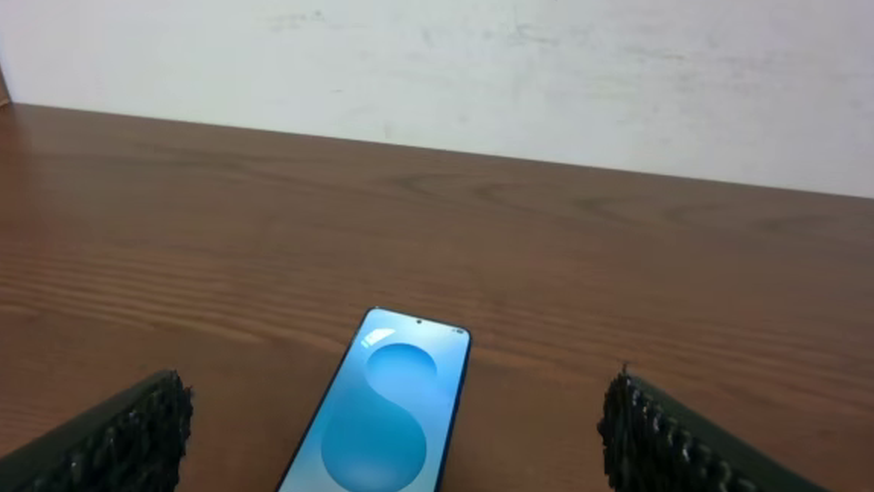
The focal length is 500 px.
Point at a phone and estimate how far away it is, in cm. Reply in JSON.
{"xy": [372, 450], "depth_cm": 25.9}
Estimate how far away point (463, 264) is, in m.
0.421
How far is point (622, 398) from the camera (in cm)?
8.8
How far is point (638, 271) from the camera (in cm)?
43.1
